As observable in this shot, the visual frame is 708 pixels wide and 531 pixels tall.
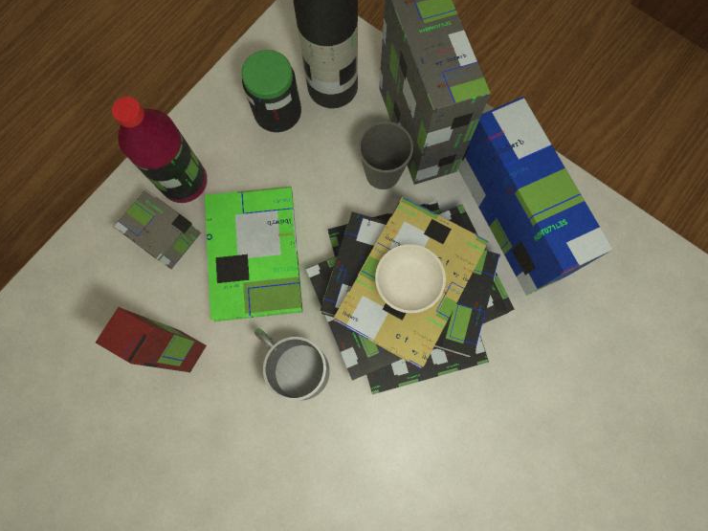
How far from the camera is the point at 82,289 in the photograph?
2.511ft

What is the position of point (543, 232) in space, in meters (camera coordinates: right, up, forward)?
(0.215, 0.038, 0.627)

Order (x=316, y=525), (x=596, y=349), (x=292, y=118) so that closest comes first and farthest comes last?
(x=316, y=525), (x=596, y=349), (x=292, y=118)

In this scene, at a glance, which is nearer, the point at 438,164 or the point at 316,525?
the point at 316,525

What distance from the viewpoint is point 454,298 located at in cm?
66.0

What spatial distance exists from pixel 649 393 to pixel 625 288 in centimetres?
14.1

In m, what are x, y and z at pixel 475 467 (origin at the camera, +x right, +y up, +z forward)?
(0.155, -0.257, 0.707)

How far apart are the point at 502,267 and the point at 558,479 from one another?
28.2cm

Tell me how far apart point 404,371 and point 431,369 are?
3.6cm

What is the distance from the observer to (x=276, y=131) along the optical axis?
0.808m

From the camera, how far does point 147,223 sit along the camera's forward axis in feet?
2.392

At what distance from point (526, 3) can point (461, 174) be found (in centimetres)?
118.8

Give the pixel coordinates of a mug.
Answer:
[294, 367]

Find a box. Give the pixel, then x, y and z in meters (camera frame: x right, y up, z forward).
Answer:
[430, 76], at (0.082, 0.204, 0.598)

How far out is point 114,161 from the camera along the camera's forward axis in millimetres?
1592

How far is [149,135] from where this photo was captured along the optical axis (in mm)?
634

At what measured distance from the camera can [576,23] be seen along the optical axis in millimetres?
1683

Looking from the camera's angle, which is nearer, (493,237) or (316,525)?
(316,525)

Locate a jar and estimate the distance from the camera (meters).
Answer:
(272, 90), 0.714 meters

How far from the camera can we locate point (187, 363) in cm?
70.5
